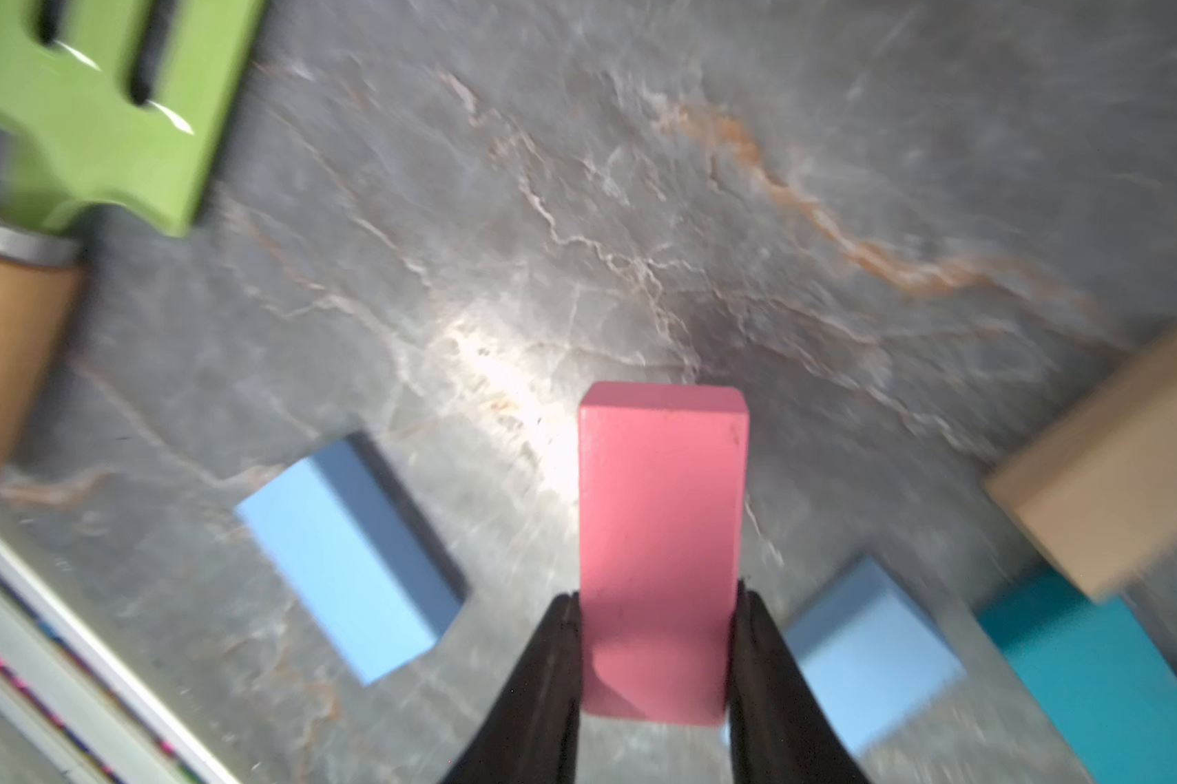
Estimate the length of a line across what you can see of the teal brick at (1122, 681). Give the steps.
Physical size ≈ 2.9 cm
Endpoints: (1058, 729), (1160, 654)
Apparent size = √((1160 − 1058)² + (729 − 654)²) = 127 px
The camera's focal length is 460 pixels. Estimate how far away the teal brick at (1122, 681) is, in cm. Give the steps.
Depth = focal length × physical size ÷ apparent size = 460 × 2.9 ÷ 127 = 10.5 cm
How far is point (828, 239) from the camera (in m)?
0.11
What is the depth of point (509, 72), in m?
0.11
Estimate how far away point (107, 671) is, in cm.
16.2
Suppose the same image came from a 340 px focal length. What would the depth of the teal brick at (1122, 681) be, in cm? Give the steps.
Depth = focal length × physical size ÷ apparent size = 340 × 2.9 ÷ 127 = 7.8 cm
